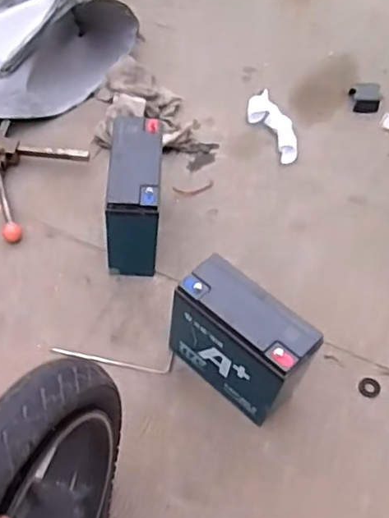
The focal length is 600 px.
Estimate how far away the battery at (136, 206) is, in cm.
92.6
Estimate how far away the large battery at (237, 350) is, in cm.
79.8
